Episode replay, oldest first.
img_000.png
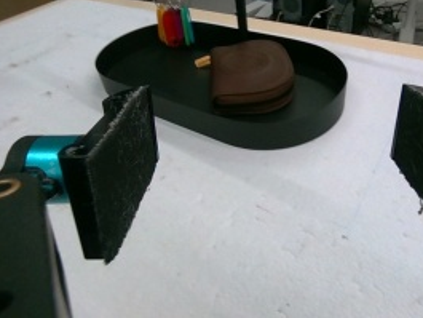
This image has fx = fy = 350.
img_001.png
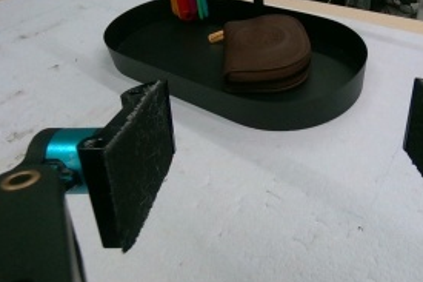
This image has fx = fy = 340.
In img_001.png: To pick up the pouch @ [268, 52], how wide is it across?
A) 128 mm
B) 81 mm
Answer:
B
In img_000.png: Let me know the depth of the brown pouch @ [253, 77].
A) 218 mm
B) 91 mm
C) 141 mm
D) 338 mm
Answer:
D
